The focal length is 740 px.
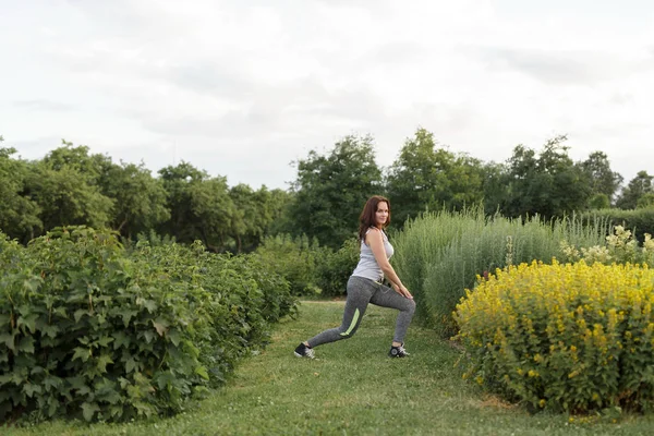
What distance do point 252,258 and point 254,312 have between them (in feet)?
8.83

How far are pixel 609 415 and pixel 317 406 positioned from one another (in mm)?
2374

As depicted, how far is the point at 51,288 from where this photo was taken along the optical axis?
6227 millimetres

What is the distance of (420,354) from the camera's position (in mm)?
9258

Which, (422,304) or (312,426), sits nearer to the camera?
(312,426)

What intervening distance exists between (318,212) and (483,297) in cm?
3750

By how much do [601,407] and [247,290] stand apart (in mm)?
5021

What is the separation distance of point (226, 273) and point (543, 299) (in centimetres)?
438

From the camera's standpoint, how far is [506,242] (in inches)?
405

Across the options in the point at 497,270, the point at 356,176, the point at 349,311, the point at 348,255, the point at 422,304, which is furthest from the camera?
the point at 356,176

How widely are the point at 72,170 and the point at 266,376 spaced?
40.0 metres

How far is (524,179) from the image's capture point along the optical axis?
3981 cm

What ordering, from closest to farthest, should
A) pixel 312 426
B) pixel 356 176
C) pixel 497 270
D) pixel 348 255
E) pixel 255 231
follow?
pixel 312 426
pixel 497 270
pixel 348 255
pixel 356 176
pixel 255 231

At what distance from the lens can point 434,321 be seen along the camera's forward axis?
11.6 metres

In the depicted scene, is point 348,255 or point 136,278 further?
point 348,255

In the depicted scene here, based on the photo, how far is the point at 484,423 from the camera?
5.81 m

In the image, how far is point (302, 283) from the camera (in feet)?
56.7

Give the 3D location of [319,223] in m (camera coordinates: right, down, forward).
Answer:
(-0.42, 0.36, 43.84)

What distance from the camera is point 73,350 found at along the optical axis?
6.05 m

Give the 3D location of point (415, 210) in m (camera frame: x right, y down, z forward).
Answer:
(5.37, -0.43, 44.69)

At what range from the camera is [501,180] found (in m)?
41.7

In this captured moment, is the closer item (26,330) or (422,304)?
(26,330)

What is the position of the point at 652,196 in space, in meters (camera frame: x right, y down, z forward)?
(23.70, -1.55, 53.81)
